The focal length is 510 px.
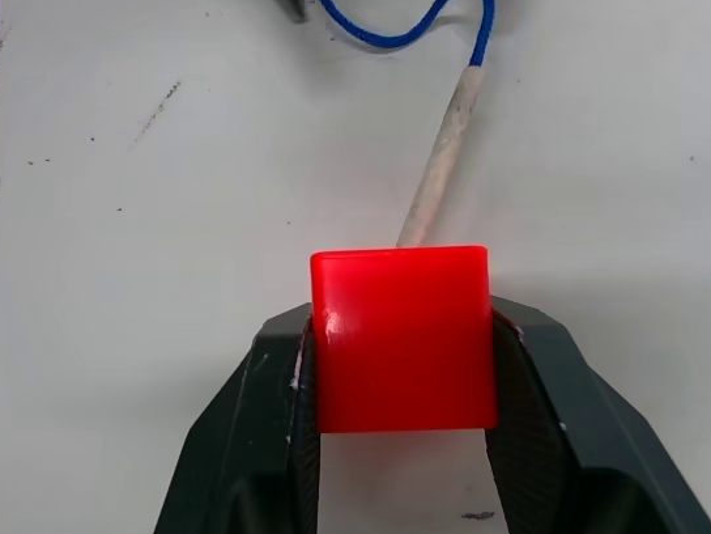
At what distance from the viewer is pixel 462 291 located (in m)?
0.083

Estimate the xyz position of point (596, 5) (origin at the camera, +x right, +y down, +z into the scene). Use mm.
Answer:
(58, -62, 123)

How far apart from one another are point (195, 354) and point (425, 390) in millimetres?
52

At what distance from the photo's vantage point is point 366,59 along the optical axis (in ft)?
0.401

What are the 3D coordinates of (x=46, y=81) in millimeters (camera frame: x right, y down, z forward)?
(-78, -46, 127)

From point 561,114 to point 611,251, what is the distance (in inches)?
1.30

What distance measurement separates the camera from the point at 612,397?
0.065m

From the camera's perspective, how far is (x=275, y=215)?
0.114 metres

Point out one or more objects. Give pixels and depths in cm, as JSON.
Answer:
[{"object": "red block", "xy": [405, 340], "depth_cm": 8.2}]

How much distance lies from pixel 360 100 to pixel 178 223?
1.98 inches

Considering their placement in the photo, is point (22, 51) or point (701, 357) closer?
point (701, 357)

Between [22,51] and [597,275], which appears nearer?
[597,275]

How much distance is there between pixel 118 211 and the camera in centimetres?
11.7

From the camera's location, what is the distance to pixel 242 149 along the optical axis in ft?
0.389

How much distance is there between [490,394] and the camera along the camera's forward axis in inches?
3.16

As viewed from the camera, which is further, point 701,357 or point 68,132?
point 68,132

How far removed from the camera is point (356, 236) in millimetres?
111
